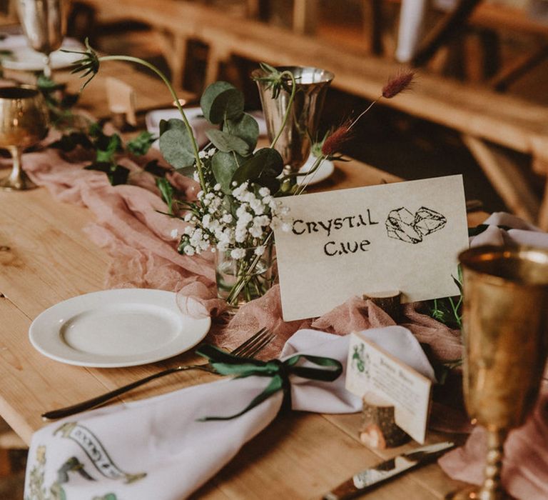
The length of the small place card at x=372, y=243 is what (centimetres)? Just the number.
17.6
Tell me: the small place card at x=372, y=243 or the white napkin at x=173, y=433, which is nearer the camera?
white napkin
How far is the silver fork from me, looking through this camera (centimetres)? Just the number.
96.2
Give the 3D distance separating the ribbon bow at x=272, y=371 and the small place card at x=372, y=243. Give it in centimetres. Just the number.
18.3
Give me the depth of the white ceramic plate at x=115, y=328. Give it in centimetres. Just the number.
107.6
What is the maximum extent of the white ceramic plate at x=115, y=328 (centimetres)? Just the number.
16.6
